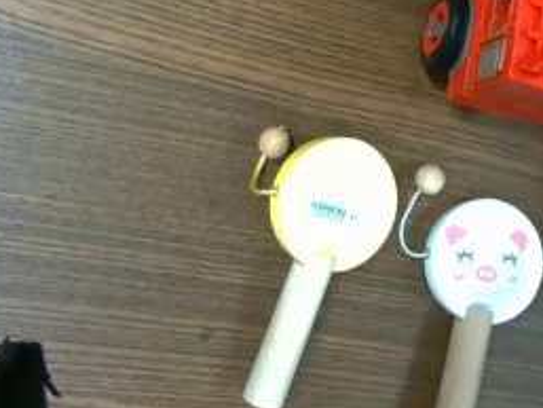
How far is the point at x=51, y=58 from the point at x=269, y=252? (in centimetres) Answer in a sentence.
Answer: The straight-line distance between the point at x=51, y=58 and the point at x=269, y=252 is 10.6 cm.
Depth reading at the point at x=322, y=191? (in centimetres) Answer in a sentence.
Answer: The point at x=322, y=191 lies at roughly 25.1 cm from the camera.
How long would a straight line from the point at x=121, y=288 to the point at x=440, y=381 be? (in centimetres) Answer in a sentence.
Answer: As the crow flies, the point at x=121, y=288 to the point at x=440, y=381 is 12.9 cm.
